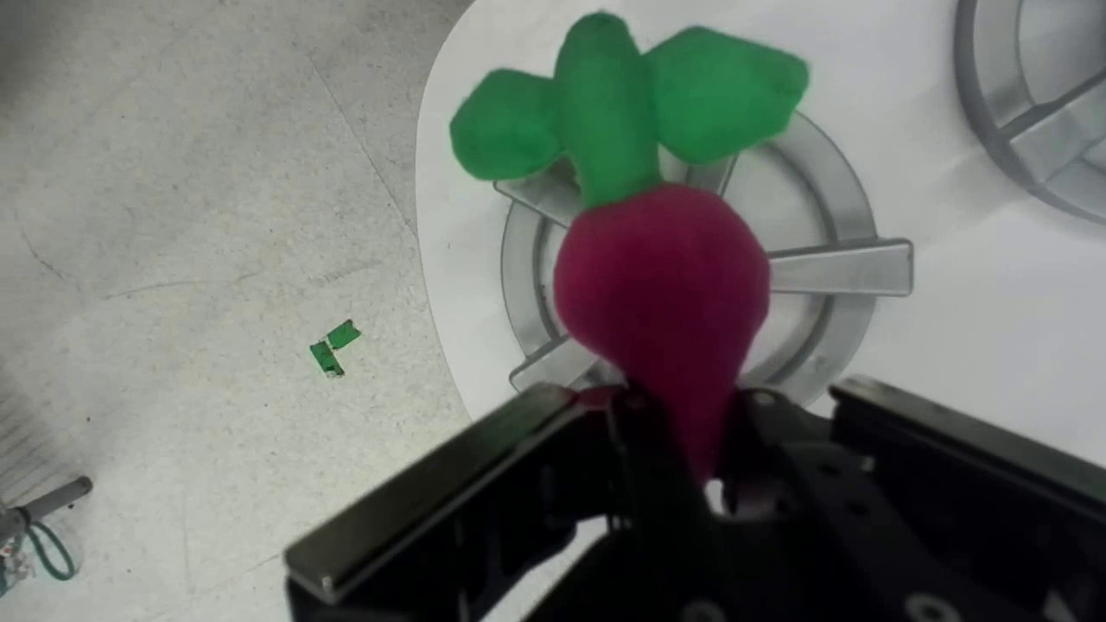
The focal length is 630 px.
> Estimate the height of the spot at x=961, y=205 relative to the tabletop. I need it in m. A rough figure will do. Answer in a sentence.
Its height is 0.00 m.
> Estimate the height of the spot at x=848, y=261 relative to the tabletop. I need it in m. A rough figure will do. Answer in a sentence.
Its height is 0.02 m.
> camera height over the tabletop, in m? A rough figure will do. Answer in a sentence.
The camera is at 0.24 m.
